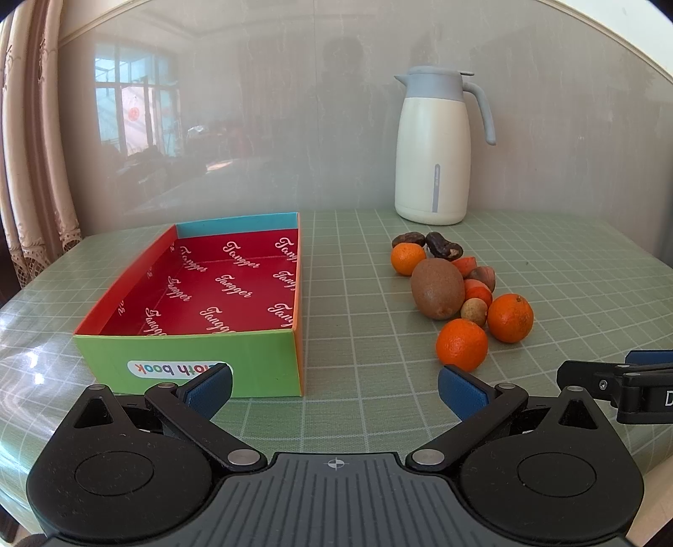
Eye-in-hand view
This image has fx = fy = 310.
farther one between the surface at <295, 40> and the surface at <353, 396> = surface at <295, 40>
viewer distance to the surface at <428, 191> (mm) = 457
measured distance the surface at <456, 457> to the surface at <353, 396> (mm) = 145
the surface at <213, 257> depth estimate (mm) = 383
viewer distance to the surface at <383, 250> (mm) = 404
depth reading for the surface at <456, 457> (mm) = 59
sensor-to-surface at <341, 143> distance (mm) = 539
